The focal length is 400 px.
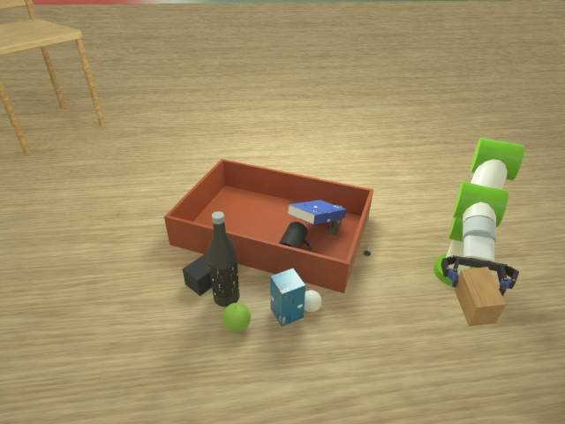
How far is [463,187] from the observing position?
943 mm

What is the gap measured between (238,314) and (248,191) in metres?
0.664

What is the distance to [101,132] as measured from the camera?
1.994 meters

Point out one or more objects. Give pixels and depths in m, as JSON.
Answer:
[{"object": "book", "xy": [316, 211], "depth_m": 1.279}, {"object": "bottle", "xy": [222, 264], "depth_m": 1.026}, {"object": "ball", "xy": [312, 301], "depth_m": 1.080}, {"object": "box", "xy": [287, 297], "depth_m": 1.012}]

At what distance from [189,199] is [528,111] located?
80.28 inches

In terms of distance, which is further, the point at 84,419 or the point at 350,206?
the point at 350,206

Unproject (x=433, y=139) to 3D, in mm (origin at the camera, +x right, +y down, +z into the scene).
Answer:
(757, -366, 1988)

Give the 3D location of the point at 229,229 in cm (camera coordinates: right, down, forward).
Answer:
(-18.6, 6.1, 139.8)

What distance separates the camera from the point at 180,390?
0.928 meters

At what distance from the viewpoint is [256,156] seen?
1.821 metres

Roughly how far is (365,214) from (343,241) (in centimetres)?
13.0

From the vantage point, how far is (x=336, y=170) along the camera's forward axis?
173.6 centimetres

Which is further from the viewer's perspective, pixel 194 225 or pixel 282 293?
pixel 194 225

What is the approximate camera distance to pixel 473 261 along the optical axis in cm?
84.9

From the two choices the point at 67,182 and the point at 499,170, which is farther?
the point at 67,182

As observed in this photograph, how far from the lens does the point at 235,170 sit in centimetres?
155.8

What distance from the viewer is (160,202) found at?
1524 mm

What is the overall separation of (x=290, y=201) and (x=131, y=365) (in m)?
0.807
